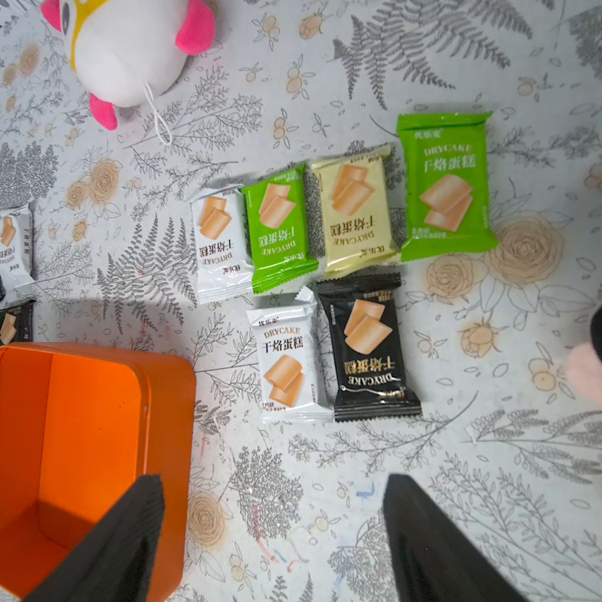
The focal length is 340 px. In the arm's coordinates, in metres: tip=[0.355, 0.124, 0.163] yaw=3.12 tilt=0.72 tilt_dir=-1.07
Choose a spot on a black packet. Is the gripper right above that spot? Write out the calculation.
Black packet: pixel (376, 394)
Going straight down, the gripper lands at: (358, 415)
Gap right in the image: about 0.013 m
Gap up in the image: about 0.013 m
Image right, in the arm's axes = (cos(yaw), sin(yaw)) = (cos(3.12), sin(3.12)) = (-1.000, 0.022)
Image up, in the arm's axes = (-sin(yaw), cos(yaw)) = (-0.022, -1.000)
Move = gap right * image right + gap up * image up = 0.013 * (-1.000, 0.022) + 0.013 * (-0.022, -1.000) = (-0.013, -0.013) m
Goal = tip + move = (0.355, 0.124) + (-0.013, -0.013) = (0.342, 0.111) m
Length of the move = sqrt((-0.013)^2 + (-0.013)^2) = 0.018 m
Lined up (within 0.02 m)? 0.018 < 0.02, so yes
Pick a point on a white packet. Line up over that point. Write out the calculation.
White packet: pixel (226, 268)
Going straight down, the gripper lands at: (358, 415)
Gap right in the image: about -0.098 m
Gap up in the image: about 0.098 m
Image right, in the arm's axes = (cos(yaw), sin(yaw)) = (cos(3.12), sin(3.12)) = (-1.000, 0.022)
Image up, in the arm's axes = (-sin(yaw), cos(yaw)) = (-0.022, -1.000)
Move = gap right * image right + gap up * image up = -0.098 * (-1.000, 0.022) + 0.098 * (-0.022, -1.000) = (0.096, -0.100) m
Goal = tip + move = (0.355, 0.124) + (0.096, -0.100) = (0.451, 0.024) m
Length of the move = sqrt(0.096^2 + (-0.100)^2) = 0.139 m
Lined up already (within 0.02 m)? 0.139 >= 0.02, so no
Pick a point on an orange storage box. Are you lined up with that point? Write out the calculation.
Orange storage box: pixel (89, 419)
Going straight down, the gripper lands at: (358, 415)
Gap right in the image: about -0.258 m
Gap up in the image: about -0.024 m
Image right, in the arm's axes = (cos(yaw), sin(yaw)) = (cos(3.12), sin(3.12)) = (-1.000, 0.022)
Image up, in the arm's axes = (-sin(yaw), cos(yaw)) = (-0.022, -1.000)
Move = gap right * image right + gap up * image up = -0.258 * (-1.000, 0.022) + (-0.024) * (-0.022, -1.000) = (0.259, 0.018) m
Goal = tip + move = (0.355, 0.124) + (0.259, 0.018) = (0.614, 0.142) m
Length of the move = sqrt(0.259^2 + 0.018^2) = 0.260 m
Lined up (within 0.02 m)? 0.260 >= 0.02, so no
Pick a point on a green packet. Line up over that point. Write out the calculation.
Green packet: pixel (443, 139)
Going straight down, the gripper lands at: (358, 415)
Gap right in the image: about 0.059 m
Gap up in the image: about 0.157 m
Image right, in the arm's axes = (cos(yaw), sin(yaw)) = (cos(3.12), sin(3.12)) = (-1.000, 0.022)
Image up, in the arm's axes = (-sin(yaw), cos(yaw)) = (-0.022, -1.000)
Move = gap right * image right + gap up * image up = 0.059 * (-1.000, 0.022) + 0.157 * (-0.022, -1.000) = (-0.062, -0.156) m
Goal = tip + move = (0.355, 0.124) + (-0.062, -0.156) = (0.293, -0.032) m
Length of the move = sqrt((-0.062)^2 + (-0.156)^2) = 0.168 m
Lined up already (within 0.02 m)? 0.168 >= 0.02, so no
